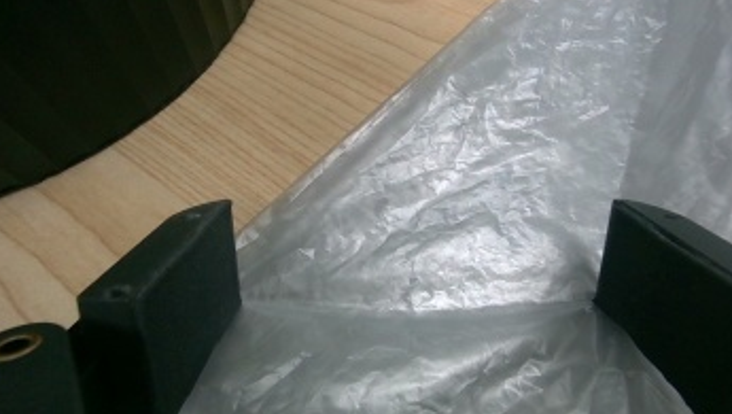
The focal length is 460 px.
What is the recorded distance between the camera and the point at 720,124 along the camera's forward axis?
0.372 ft

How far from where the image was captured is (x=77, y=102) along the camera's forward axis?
4.12 inches

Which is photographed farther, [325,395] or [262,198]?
[262,198]

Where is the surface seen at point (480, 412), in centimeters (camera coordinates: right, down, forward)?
(2.2, 4.0, 8.9)

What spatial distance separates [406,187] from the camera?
0.367ft

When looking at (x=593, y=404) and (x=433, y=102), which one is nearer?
(x=593, y=404)

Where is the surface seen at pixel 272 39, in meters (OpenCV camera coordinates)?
(-0.028, -0.051, 0.139)

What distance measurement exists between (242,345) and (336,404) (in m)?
0.02

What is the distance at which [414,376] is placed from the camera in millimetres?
92

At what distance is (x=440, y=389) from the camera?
0.299 ft

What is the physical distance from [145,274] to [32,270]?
64 millimetres

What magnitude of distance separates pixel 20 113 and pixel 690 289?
0.417 ft

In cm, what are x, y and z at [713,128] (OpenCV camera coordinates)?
(8.9, -2.0, 11.3)

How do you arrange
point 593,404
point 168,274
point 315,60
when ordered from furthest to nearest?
point 315,60, point 593,404, point 168,274

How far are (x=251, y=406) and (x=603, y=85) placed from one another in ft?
0.39

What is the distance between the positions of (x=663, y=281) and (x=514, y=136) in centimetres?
5.7

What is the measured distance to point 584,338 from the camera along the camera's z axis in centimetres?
9.3

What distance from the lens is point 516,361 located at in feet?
0.30

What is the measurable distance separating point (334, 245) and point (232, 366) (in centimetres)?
3.5

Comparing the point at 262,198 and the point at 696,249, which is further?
the point at 262,198

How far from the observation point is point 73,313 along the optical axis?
0.10 meters

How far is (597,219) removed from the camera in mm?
106

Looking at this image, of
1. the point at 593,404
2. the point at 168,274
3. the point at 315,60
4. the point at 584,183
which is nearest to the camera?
the point at 168,274
